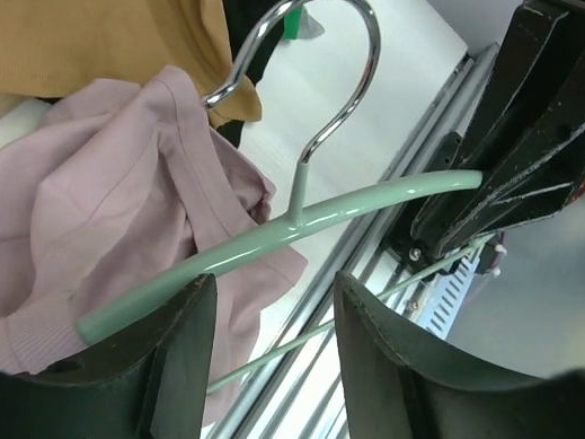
Q1. From the camera, how far is the point at x=34, y=172?
A1. 11.7 inches

Q2. Judging from the image, how far is the point at x=354, y=330 from the point at x=501, y=258?
A2. 19.1 inches

Q3. Compute the norm of the vector from the point at x=192, y=138 to the point at x=375, y=112.
A3. 10.2 inches

Q4. depth of the point at x=501, y=258
A4. 21.1 inches

